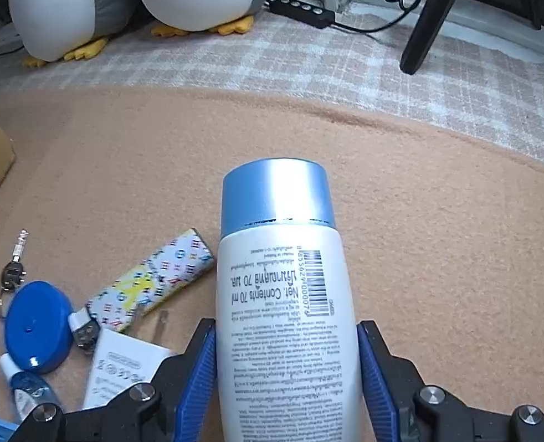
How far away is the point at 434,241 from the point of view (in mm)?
156

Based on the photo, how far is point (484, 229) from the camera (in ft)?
0.510

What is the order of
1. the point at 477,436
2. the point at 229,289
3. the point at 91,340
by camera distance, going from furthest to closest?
the point at 91,340 → the point at 229,289 → the point at 477,436

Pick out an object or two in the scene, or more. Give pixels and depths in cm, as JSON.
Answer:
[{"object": "blue cap", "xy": [277, 193], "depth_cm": 11.4}, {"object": "patterned lighter", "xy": [152, 279], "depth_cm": 15.2}, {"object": "key", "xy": [14, 271], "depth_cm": 17.2}, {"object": "white charger", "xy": [121, 367], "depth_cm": 11.9}, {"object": "blue round case", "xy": [37, 327], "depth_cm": 14.1}]

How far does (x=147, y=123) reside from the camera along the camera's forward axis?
223mm

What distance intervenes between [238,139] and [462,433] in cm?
18.6

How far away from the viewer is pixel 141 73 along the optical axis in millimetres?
264

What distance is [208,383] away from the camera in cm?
9.5

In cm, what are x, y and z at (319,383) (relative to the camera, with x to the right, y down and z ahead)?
(1.3, 4.5, 8.8)

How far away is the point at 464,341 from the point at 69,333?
0.626 feet

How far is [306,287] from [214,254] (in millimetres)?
76

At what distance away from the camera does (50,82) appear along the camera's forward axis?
29.4cm

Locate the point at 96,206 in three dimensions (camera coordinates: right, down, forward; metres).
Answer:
(-0.108, -0.010, 0.191)

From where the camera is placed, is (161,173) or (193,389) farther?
(161,173)

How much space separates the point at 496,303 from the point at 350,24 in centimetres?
25.6

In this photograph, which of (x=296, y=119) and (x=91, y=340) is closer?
(x=91, y=340)

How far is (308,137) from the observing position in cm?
19.8

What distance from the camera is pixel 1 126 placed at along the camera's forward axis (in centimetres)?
26.9
